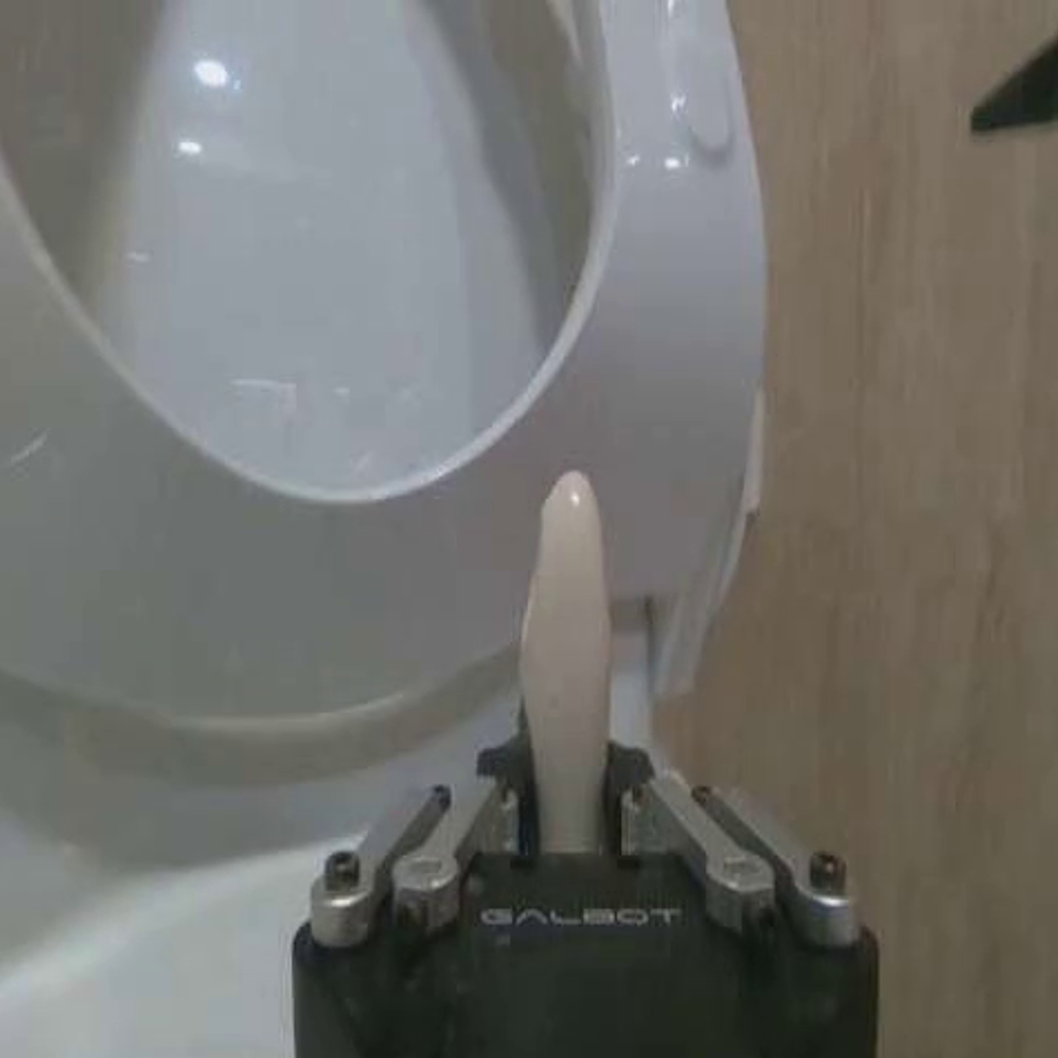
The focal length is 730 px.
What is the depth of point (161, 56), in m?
0.29
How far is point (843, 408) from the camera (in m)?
0.65
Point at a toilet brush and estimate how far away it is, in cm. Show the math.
Location: (564, 647)
Edges: (520, 662), (611, 662)
Size in pixels = 611 − 520 = 91 px
Real size ≈ 2.1 cm
Distance from the camera = focal length × real size / size in pixels = 730 × 2.1 / 91 = 16.8 cm
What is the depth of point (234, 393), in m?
0.29
